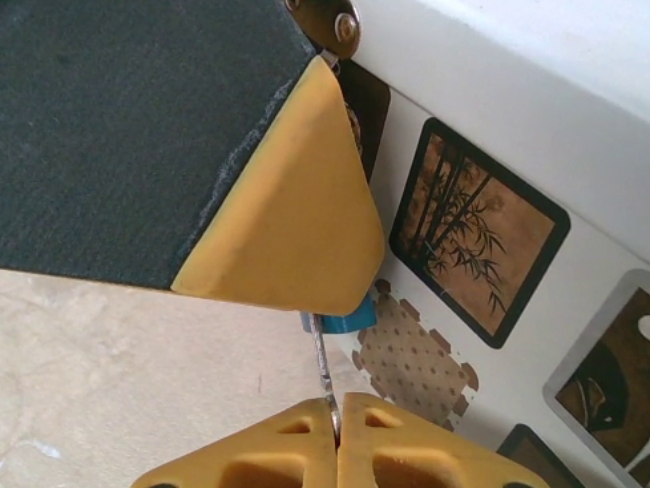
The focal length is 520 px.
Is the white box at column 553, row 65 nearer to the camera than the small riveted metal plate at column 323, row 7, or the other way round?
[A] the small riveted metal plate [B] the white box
B
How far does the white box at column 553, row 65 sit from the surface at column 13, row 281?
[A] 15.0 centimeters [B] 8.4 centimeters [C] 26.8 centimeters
C
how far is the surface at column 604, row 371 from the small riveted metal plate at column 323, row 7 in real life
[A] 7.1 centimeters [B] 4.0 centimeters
A
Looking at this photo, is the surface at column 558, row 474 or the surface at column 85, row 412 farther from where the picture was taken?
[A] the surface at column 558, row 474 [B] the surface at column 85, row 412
B
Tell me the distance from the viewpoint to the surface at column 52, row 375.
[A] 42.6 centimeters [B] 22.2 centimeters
B
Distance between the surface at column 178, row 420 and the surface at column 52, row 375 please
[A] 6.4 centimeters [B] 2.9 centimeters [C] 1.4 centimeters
A
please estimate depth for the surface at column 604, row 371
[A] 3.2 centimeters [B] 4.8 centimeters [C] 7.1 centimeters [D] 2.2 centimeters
C
